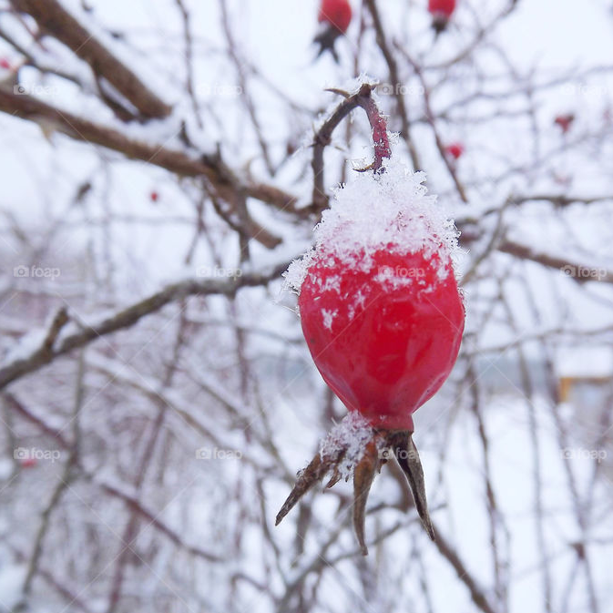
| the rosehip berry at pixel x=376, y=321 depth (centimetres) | 5 |
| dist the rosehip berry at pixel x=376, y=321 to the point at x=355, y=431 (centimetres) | 1 |
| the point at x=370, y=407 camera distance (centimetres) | 6 |
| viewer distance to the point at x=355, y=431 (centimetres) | 6 |
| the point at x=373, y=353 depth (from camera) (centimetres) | 5 |
